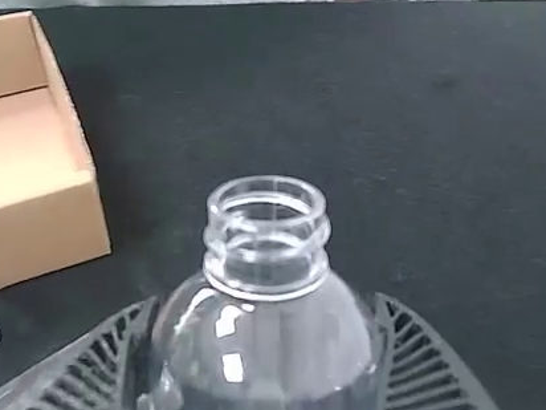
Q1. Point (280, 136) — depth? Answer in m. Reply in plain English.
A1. Roughly 0.335 m.

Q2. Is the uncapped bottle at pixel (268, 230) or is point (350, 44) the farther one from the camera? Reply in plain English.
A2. Point (350, 44) is further.

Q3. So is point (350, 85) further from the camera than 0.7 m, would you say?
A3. no

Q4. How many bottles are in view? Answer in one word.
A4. One

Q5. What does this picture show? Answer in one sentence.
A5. A clear, uncapped bottle stands between two dark ribbed gripper fingers, with a dark surface behind it and part of a cardboard box at the left.

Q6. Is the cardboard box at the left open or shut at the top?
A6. Open at the top

